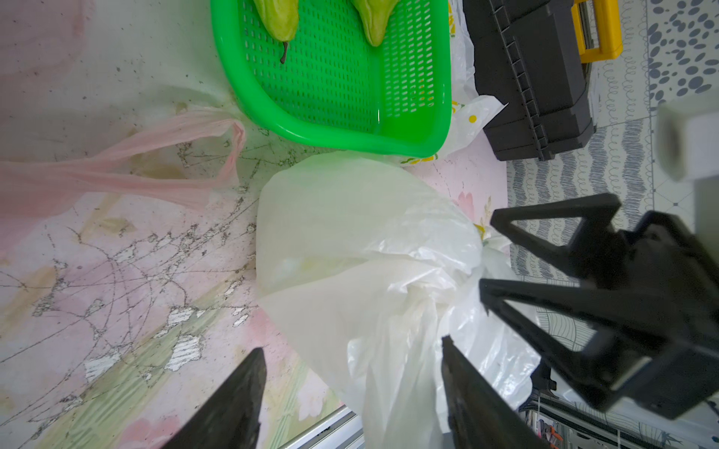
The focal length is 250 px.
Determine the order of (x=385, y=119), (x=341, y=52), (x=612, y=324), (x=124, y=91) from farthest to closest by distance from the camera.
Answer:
(x=385, y=119) → (x=341, y=52) → (x=124, y=91) → (x=612, y=324)

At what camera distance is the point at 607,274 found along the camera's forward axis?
0.603ft

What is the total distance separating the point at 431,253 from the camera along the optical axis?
0.485 feet

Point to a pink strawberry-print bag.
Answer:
(155,136)

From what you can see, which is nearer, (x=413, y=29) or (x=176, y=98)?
(x=176, y=98)

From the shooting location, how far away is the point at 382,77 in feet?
1.18

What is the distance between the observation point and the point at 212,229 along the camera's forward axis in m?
0.23

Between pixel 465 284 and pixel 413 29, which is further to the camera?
pixel 413 29

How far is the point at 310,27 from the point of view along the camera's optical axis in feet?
0.97

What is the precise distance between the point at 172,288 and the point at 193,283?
1.6 centimetres

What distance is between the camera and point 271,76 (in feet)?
0.88

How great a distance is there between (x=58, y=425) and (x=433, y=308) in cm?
26.2

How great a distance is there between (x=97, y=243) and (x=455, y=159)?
1.737ft

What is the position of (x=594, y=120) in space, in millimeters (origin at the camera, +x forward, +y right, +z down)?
(522, 498, -190)

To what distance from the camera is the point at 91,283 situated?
183 mm

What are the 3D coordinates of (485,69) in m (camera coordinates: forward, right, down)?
(0.485, 0.252, -0.268)

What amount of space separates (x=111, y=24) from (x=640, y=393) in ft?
1.29

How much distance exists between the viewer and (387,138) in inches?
9.81
